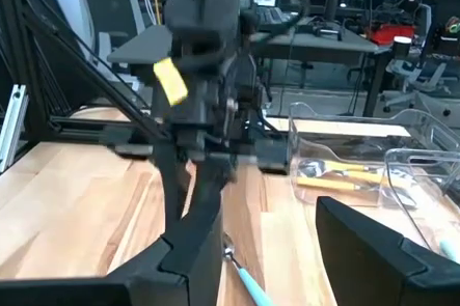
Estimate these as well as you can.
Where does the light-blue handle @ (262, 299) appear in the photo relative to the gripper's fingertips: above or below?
below

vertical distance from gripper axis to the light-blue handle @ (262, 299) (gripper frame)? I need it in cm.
down 21cm

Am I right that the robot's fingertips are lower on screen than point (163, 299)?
no

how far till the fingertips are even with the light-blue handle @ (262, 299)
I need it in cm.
18cm

